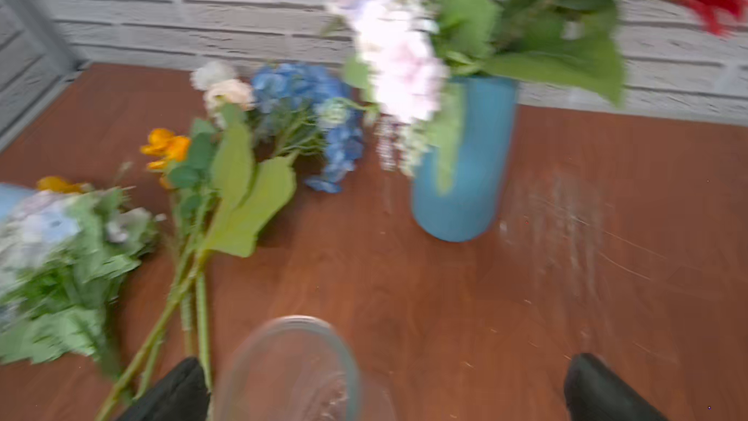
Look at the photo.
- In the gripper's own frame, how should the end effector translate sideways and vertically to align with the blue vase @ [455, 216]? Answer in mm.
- 77 millimetres to the right and 128 millimetres down.
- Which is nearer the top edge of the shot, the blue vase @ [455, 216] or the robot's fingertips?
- The blue vase @ [455, 216].
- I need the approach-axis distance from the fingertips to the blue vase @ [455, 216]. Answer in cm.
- 25.6 centimetres.
